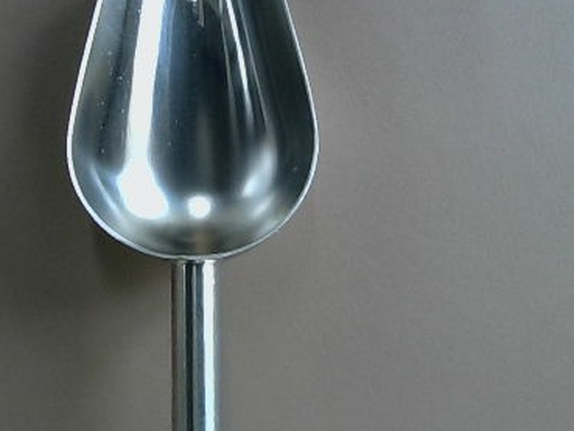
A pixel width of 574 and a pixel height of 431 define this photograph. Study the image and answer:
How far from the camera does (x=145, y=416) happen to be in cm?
30.9

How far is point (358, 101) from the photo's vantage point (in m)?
0.323

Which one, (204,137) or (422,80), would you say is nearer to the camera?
(204,137)

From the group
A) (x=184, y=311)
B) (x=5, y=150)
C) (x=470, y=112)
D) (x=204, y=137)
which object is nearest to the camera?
(x=184, y=311)

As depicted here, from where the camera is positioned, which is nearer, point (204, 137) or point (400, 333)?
point (204, 137)

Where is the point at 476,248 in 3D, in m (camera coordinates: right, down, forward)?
(0.082, 0.014, 0.326)

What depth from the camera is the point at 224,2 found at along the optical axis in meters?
0.298

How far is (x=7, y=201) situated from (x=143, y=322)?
0.080 meters

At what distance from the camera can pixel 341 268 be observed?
0.320 m

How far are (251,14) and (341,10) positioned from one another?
0.050 m

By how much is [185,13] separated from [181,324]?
0.130 metres

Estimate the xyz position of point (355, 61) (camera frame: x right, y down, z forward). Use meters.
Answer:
(0.031, -0.069, 0.324)

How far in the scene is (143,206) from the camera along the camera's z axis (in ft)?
0.883

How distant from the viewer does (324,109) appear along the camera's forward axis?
321 millimetres

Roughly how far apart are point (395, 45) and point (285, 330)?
136mm

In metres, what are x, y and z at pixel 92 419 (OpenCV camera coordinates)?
(-0.083, 0.086, 0.307)

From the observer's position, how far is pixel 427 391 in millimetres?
321

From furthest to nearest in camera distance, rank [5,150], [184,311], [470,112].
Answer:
[470,112], [5,150], [184,311]

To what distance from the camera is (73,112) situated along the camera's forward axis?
10.48 inches

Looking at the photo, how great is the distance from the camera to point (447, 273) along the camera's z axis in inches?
12.75

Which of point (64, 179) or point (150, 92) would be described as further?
point (64, 179)

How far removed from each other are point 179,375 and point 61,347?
8.0 cm

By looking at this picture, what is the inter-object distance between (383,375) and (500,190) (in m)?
0.096
